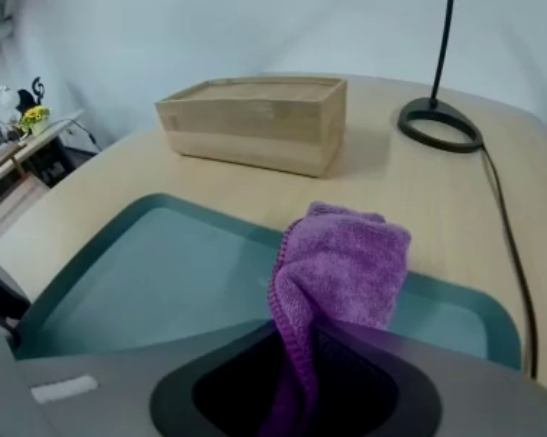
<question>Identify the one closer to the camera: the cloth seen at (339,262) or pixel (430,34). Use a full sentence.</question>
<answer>The nearer to the camera, of the cloth seen at (339,262) and pixel (430,34), is the cloth seen at (339,262).</answer>
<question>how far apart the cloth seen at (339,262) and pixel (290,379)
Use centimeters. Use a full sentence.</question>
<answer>A string stretched from the cloth seen at (339,262) to pixel (290,379) would measure 6.5 centimetres.</answer>
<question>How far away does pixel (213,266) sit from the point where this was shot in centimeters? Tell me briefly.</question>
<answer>The depth of pixel (213,266) is 16.2 centimetres.</answer>
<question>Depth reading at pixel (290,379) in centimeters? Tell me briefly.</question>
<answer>From the lens, pixel (290,379) is about 9.4 centimetres away.</answer>
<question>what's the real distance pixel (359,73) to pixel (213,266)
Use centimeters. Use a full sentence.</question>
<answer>The segment joining pixel (359,73) and pixel (213,266) has a length of 74.5 centimetres.</answer>
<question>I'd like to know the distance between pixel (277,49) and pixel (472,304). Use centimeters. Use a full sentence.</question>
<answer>The real-world distance between pixel (277,49) and pixel (472,304) is approximately 87.9 centimetres.</answer>
